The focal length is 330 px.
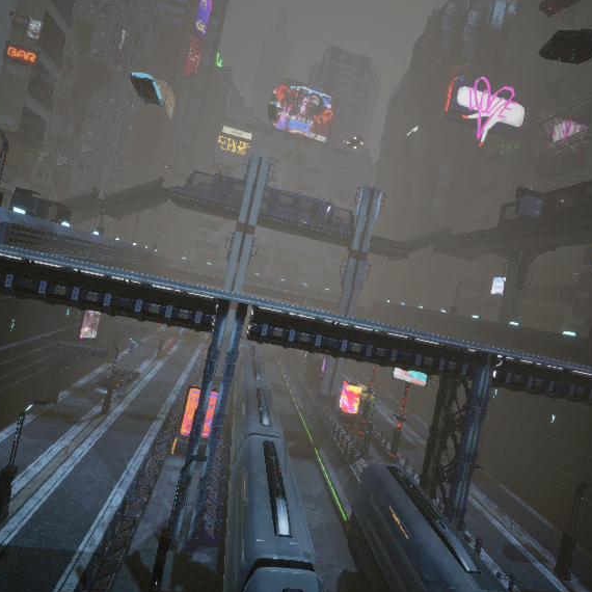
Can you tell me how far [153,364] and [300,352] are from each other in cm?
3434

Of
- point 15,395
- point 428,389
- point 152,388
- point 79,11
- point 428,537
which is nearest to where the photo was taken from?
point 428,537

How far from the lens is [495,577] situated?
17714 mm

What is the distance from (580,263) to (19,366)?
59777 mm

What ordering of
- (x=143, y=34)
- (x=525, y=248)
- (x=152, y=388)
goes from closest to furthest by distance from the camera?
(x=152, y=388) < (x=525, y=248) < (x=143, y=34)

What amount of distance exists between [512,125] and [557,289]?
98.9 ft

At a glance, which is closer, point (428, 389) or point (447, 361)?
point (447, 361)

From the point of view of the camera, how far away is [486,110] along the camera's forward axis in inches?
2163

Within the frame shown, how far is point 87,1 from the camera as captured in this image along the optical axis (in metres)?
53.1

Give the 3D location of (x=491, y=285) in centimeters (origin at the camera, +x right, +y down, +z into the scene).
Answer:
(3314, -198, 5697)

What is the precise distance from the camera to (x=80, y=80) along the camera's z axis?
54295 mm

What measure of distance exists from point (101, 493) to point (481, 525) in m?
24.4

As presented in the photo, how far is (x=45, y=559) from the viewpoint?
14.1 m

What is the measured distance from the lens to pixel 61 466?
19792mm

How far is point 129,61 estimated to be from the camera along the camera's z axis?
2227 inches

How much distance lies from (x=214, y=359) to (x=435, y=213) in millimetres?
72349

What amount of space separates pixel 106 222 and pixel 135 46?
106 ft

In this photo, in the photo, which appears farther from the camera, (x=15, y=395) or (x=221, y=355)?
(x=221, y=355)

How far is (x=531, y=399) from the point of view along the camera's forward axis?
2959 cm

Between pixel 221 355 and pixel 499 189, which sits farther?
pixel 499 189

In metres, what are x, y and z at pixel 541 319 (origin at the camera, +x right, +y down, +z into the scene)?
(33.91, 3.12, 46.80)

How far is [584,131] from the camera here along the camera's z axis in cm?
4560

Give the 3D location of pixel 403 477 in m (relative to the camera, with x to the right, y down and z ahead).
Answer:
(5.31, 8.94, 17.02)
